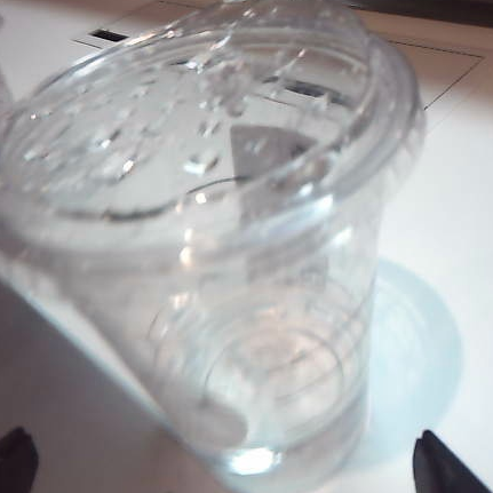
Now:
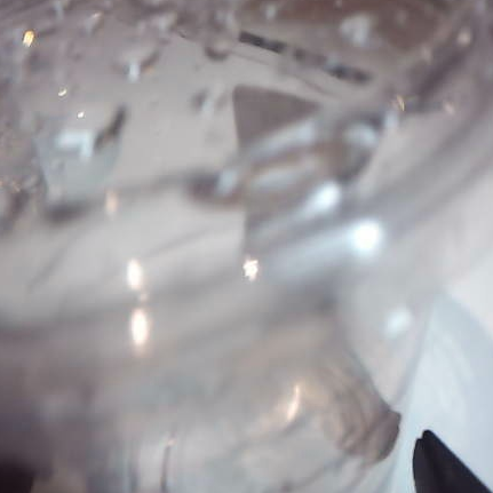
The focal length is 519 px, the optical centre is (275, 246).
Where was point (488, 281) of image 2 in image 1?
[410, 246]
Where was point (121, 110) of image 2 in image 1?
[117, 131]
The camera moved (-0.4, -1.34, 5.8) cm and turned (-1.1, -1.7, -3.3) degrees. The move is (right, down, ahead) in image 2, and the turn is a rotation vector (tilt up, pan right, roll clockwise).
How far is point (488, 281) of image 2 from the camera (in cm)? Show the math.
Match in image 1: (410, 246)
Lens distortion: small
Corrected for the turn = (410, 246) rotated by (1.1, 1.7, 3.3) degrees = (427, 244)
Shift in x = 427 - 488 = -61 px
Pixels from centre = 427 - 275 = 152 px
Depth = (focal length · move right - pixels from centre · move ahead) / shift = (519 · (-0.4) - 152 · 5.8) / (-61) = (-207.6 - 881.6) / (-61) = -1089.2 / (-61) = 17.9 cm
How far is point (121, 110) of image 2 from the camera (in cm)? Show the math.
Match in image 1: (117, 131)
Lens distortion: small
Corrected for the turn = (117, 131) rotated by (1.1, 1.7, 3.3) degrees = (140, 113)
Shift in x = 140 - 121 = 19 px
Pixels from centre = 140 - 275 = -135 px
Depth = (focal length · move right - pixels from centre · move ahead) / shift = (519 · (-0.4) - (-135) · 5.8) / 19 = (-207.6 - (-783)) / 19 = 575.4 / 19 = 30.3 cm
